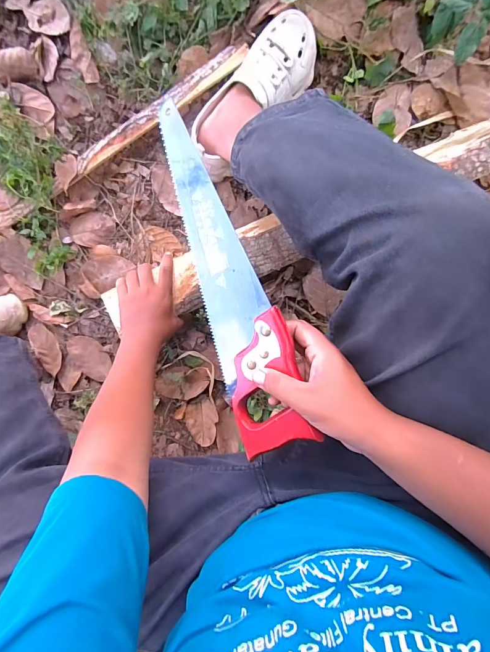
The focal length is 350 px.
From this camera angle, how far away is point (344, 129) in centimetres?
39.7

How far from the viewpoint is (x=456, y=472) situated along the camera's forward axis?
298mm

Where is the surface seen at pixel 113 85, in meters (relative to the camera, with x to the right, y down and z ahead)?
(-0.236, -0.430, 0.602)

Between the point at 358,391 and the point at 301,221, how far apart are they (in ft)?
0.66

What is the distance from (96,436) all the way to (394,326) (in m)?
0.32

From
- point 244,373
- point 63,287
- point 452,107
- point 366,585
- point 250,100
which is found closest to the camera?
point 366,585

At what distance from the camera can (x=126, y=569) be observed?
28.5cm

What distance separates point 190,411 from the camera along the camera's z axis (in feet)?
2.36

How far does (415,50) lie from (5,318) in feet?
2.80

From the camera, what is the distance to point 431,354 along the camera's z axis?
30.2cm

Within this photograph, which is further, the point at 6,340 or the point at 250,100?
the point at 6,340

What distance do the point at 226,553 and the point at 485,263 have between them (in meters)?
0.35

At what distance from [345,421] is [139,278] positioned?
1.337 feet

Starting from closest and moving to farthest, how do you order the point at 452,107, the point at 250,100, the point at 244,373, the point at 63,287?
the point at 244,373, the point at 250,100, the point at 452,107, the point at 63,287

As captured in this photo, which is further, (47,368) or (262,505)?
(47,368)

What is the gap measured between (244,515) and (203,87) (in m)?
0.65

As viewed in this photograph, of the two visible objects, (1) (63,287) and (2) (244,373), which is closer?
(2) (244,373)

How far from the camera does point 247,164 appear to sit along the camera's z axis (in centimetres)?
47.7

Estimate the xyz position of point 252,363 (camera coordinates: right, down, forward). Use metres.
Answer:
(0.007, 0.038, 0.371)

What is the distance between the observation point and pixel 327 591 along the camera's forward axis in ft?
0.91

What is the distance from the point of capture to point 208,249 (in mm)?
391

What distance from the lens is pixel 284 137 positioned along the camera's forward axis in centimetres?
43.2

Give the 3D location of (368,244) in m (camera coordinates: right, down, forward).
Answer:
(0.115, -0.077, 0.329)
